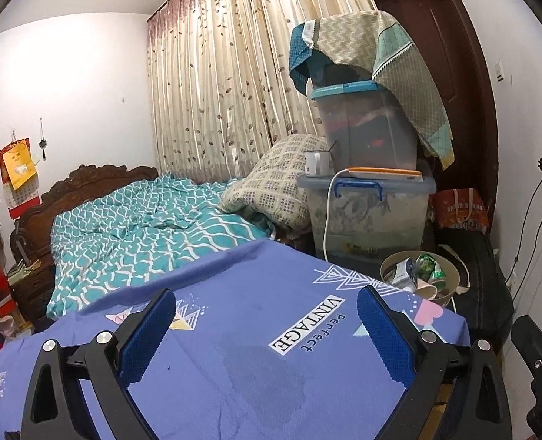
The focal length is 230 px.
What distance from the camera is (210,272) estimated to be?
61.1 cm

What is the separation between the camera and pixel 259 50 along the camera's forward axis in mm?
1264

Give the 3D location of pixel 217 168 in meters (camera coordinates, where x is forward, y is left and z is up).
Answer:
(1.881, 0.458, 0.439)

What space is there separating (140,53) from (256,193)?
104.69 inches

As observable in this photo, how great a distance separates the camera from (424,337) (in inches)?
2.43

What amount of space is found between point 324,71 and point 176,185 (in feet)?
5.603

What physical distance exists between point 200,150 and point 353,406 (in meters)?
2.052

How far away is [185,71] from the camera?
170.9 cm

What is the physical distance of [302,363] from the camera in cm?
28.4

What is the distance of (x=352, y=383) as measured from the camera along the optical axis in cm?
23.1

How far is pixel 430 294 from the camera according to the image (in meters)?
0.391

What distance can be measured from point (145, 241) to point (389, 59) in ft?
4.021

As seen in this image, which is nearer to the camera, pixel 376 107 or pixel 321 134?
pixel 376 107

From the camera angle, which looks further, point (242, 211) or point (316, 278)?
point (242, 211)

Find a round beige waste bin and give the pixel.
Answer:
(420, 275)

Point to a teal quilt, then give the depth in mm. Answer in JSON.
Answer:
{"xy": [144, 231], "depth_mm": 1127}

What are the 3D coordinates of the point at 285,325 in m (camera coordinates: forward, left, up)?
(0.372, -0.027, -0.187)

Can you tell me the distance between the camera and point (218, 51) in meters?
1.453

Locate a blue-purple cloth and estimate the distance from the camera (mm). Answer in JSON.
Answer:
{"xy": [236, 379], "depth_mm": 268}

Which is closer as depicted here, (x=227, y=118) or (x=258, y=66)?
(x=258, y=66)
